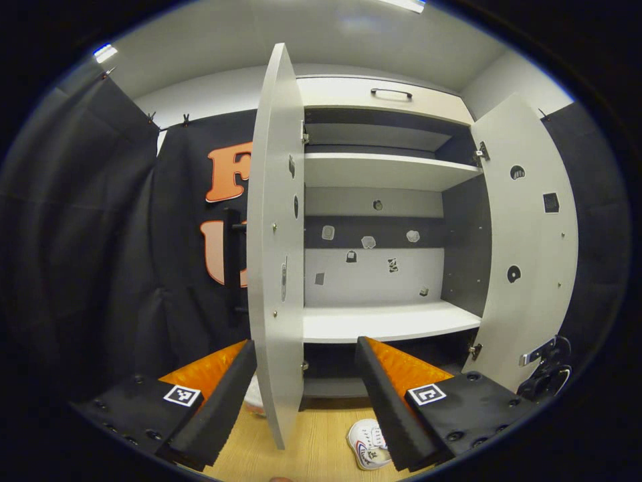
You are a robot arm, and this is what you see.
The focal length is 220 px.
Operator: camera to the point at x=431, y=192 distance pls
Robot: 70.6 cm
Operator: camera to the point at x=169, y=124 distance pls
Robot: 97.5 cm
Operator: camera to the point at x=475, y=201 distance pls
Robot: 49.5 cm
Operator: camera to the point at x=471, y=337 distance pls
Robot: 44.5 cm
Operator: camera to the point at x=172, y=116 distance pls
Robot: 97.7 cm
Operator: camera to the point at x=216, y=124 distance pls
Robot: 94.0 cm
